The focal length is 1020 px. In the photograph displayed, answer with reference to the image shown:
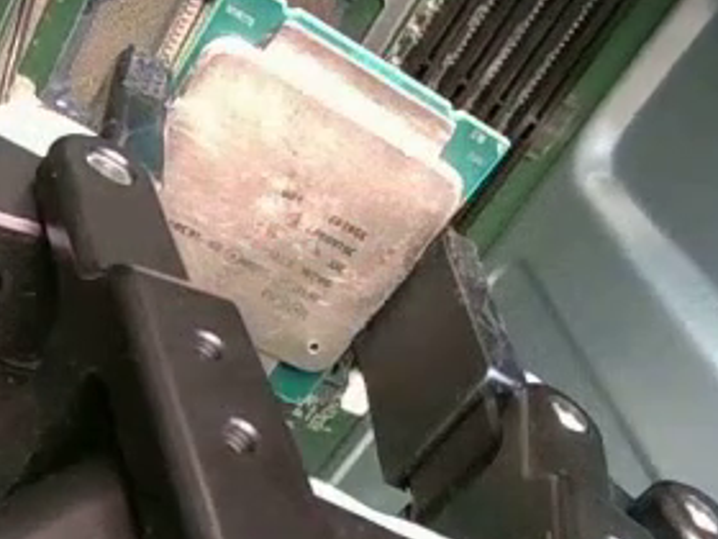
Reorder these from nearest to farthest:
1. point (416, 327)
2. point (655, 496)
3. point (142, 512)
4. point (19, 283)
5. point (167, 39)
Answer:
point (142, 512) < point (19, 283) < point (655, 496) < point (416, 327) < point (167, 39)

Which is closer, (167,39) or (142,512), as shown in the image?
(142,512)

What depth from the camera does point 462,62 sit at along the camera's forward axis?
0.785 ft

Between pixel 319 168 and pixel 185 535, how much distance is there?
0.084 m

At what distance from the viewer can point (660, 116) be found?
0.244 meters

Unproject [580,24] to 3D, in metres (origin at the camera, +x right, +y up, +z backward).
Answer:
(0.049, 0.055, -0.244)

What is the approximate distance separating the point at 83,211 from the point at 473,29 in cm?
15.6

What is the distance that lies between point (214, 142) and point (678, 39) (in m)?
0.143

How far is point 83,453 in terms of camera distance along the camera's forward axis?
0.294 feet

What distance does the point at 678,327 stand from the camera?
0.666 ft

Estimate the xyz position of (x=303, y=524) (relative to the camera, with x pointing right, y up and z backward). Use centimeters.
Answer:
(-0.4, -1.9, -7.6)

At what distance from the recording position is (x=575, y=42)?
9.58 inches

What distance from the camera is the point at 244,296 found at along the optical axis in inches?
6.12

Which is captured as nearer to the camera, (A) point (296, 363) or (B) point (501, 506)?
(B) point (501, 506)

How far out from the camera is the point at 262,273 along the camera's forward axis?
0.504 feet

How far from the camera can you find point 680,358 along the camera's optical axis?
7.81 inches

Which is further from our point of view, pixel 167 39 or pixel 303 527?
pixel 167 39

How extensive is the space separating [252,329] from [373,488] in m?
0.129

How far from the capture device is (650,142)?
9.52 inches

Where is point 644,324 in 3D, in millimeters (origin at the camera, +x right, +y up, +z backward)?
(56, -11, -211)

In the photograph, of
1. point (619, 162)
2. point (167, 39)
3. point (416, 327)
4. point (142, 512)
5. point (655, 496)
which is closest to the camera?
point (142, 512)

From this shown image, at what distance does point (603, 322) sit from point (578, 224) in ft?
0.103
